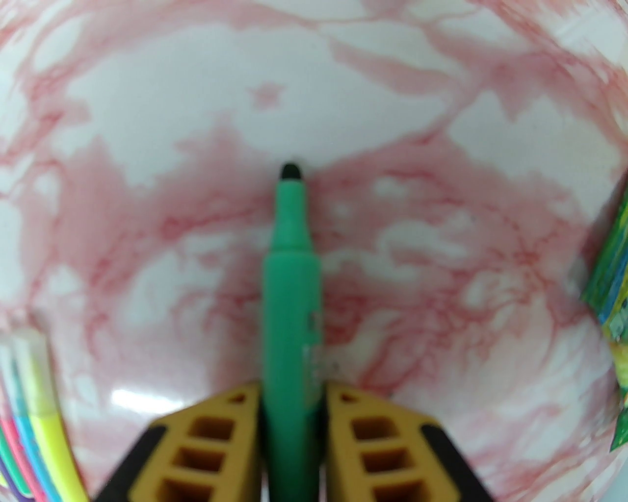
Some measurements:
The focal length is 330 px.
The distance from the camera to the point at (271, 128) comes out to 9.1 cm.
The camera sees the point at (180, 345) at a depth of 9.3 cm.
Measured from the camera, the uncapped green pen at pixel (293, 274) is 7.8 cm away.
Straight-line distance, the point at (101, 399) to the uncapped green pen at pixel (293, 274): 9.0 cm.
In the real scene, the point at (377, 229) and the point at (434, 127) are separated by 3.8 cm, point to point.
